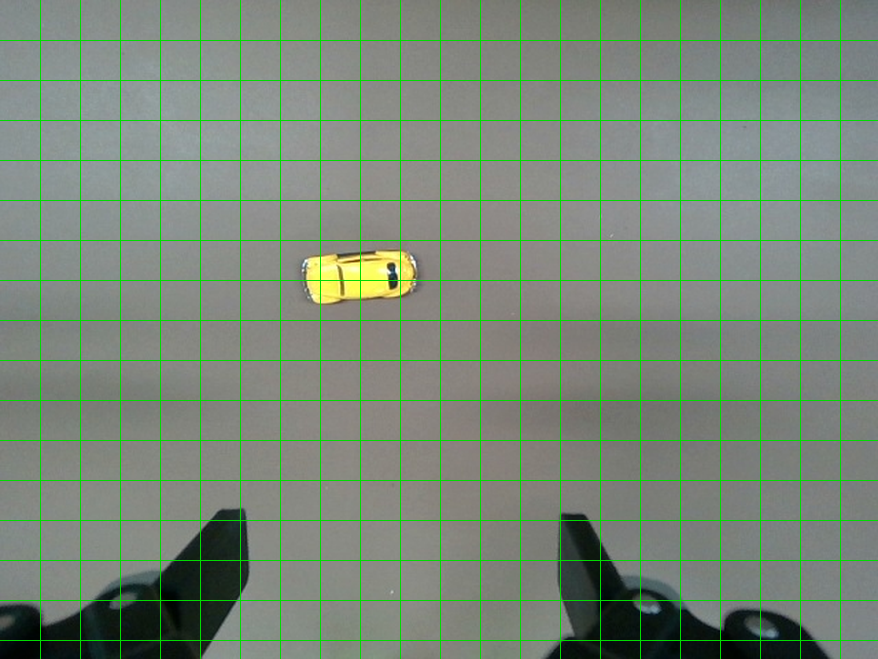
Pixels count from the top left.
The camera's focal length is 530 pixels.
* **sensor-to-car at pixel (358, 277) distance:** 19.8 inches
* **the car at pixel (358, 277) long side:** 4.4 inches
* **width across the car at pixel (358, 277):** 1.7 inches
